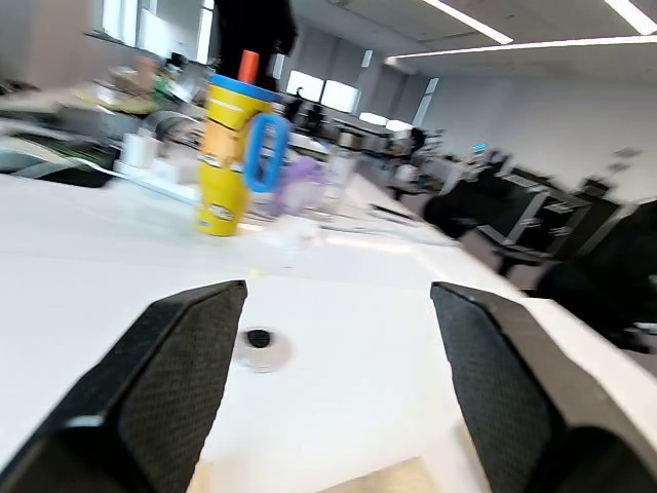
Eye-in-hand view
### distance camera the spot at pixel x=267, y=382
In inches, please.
It's 10 inches away.

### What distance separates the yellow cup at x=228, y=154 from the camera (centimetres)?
Somewhere near 42 centimetres.

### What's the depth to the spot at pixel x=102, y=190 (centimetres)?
About 49 centimetres from the camera.

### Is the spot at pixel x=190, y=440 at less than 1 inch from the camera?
nope

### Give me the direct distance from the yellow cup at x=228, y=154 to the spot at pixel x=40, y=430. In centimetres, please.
The distance is about 43 centimetres.

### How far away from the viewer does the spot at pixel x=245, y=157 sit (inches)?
It's 17 inches away.

